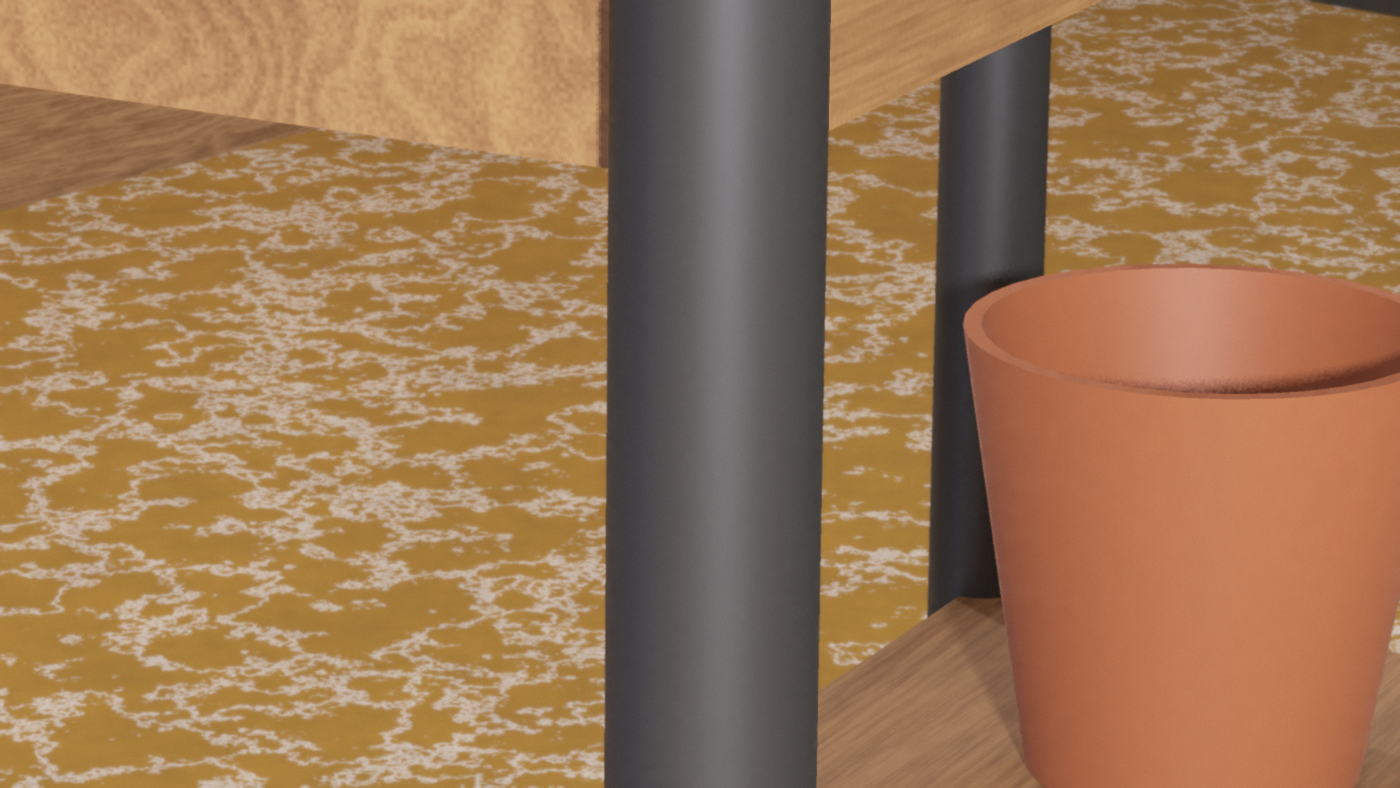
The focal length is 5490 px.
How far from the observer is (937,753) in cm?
93.6

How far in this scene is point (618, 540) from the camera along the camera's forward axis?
1.649ft

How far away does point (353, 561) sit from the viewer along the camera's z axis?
382.3 cm

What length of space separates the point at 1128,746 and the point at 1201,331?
0.275 ft

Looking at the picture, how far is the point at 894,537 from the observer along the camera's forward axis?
3888 mm

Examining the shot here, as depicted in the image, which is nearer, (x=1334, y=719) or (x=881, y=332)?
(x=1334, y=719)

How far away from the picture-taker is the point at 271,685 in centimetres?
357.7

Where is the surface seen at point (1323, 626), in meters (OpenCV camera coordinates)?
(0.102, 0.038, 0.895)

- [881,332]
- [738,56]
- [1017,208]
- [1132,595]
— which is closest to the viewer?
[738,56]

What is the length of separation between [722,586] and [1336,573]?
1.332ft

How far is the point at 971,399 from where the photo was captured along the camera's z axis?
100.4 cm

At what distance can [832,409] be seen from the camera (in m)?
4.18

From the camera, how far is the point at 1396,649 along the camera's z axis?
3670mm

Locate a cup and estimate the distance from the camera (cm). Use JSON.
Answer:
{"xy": [1192, 519], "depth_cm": 88.1}

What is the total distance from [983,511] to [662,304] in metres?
0.52

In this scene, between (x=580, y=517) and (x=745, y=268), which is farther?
(x=580, y=517)

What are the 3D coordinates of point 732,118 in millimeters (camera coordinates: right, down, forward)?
(3, -24, 486)

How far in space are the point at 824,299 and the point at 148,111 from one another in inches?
172.11
